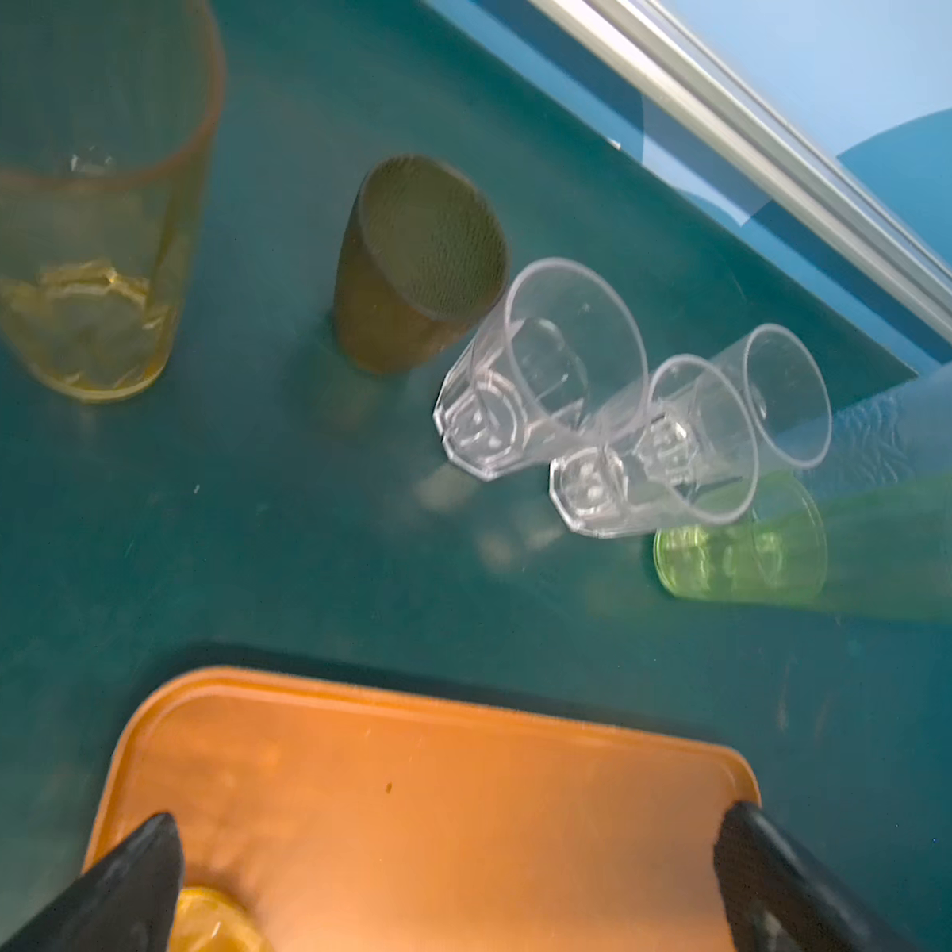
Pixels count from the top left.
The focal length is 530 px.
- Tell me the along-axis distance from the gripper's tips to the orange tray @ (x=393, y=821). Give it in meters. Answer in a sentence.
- Along the tool axis, the orange tray @ (x=393, y=821) sits beyond the tool tip by 0.104 m.
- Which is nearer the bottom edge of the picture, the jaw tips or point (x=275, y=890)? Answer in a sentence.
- Point (x=275, y=890) is closer to the bottom edge than the jaw tips.
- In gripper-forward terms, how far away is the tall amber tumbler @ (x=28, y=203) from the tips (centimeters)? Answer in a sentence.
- Only counting the approach direction, the tall amber tumbler @ (x=28, y=203) is forward of the fingertip plane by 7.0 cm.
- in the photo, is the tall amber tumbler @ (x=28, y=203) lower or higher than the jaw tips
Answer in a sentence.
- In the photo, the tall amber tumbler @ (x=28, y=203) appears higher than the jaw tips.
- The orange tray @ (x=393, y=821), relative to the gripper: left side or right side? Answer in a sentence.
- Relative to the gripper, the orange tray @ (x=393, y=821) is on the left.
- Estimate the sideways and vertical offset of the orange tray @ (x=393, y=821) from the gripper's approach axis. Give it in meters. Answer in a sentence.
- It's 0.024 m to the left and 0.139 m down in the gripper's frame.
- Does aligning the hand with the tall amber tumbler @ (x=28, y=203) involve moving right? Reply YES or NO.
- NO
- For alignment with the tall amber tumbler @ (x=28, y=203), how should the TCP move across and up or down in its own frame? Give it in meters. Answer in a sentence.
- It's 0.088 m to the left and 0.094 m up in the gripper's frame.
